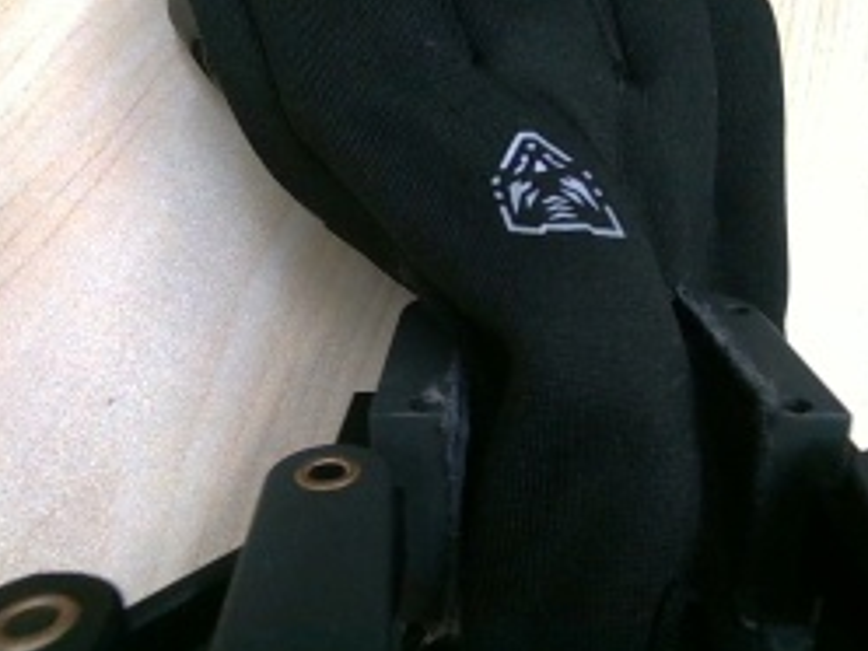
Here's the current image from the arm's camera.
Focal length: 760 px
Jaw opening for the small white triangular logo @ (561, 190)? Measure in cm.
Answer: 1.2 centimeters
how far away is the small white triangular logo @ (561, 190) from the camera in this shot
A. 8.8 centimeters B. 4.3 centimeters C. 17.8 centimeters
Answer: A. 8.8 centimeters
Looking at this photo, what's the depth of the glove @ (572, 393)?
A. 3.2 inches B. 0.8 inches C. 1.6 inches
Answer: A. 3.2 inches
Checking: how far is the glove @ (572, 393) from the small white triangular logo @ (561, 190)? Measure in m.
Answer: 0.024 meters
